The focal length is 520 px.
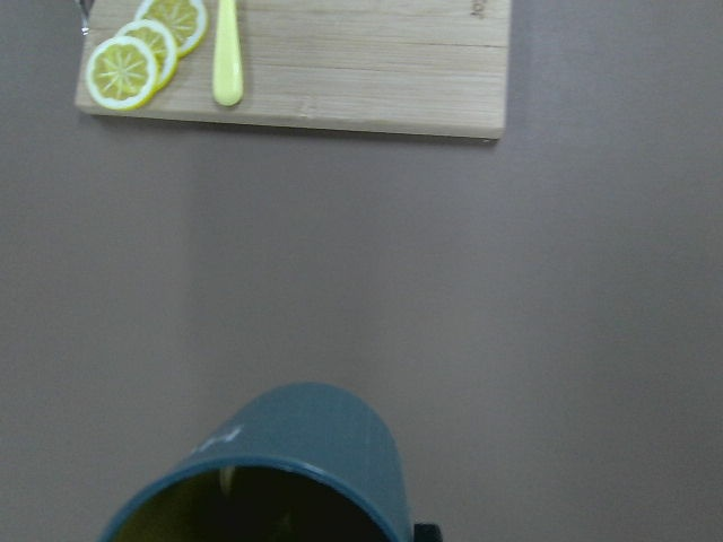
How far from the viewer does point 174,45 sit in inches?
15.49

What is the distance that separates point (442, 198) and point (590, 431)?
0.193 meters

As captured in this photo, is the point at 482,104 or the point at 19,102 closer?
the point at 482,104

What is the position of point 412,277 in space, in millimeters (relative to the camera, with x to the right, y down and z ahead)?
(37, 6, 382)

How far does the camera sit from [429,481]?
362mm

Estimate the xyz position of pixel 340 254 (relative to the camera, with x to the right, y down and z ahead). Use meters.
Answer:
(-0.017, -0.011, 0.389)

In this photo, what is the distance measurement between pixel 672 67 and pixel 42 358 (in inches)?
20.55

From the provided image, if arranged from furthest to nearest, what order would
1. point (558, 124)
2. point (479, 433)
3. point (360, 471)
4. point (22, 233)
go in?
point (22, 233), point (558, 124), point (479, 433), point (360, 471)

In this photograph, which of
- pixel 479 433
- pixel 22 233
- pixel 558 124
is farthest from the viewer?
pixel 22 233

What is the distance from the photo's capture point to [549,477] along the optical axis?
13.97 inches

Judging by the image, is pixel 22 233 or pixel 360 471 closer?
pixel 360 471

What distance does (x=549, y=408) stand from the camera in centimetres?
36.1

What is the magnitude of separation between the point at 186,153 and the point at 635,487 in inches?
15.89

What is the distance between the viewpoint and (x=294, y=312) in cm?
38.6

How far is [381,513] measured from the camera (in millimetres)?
128

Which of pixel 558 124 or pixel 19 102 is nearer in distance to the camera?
pixel 558 124

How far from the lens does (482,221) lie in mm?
383

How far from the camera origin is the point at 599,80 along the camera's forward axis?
388 millimetres

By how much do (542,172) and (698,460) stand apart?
0.729 ft

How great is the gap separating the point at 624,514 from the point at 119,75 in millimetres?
478

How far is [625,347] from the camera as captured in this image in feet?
1.188

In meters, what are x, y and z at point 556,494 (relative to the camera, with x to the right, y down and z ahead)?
(0.131, 0.152, 0.353)

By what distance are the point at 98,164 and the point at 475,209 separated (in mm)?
297
